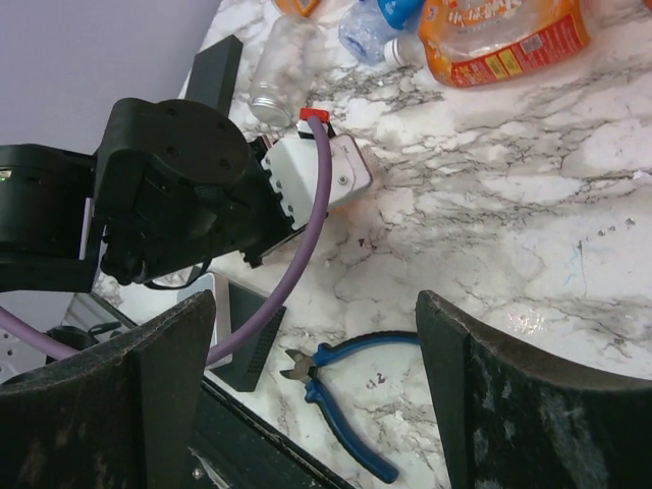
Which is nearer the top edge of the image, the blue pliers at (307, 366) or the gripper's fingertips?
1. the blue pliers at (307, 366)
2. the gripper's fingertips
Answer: 2
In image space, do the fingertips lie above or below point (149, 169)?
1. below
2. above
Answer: 1
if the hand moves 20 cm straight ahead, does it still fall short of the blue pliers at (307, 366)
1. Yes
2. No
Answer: 2
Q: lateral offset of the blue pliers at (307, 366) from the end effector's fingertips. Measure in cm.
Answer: 1.5 cm left
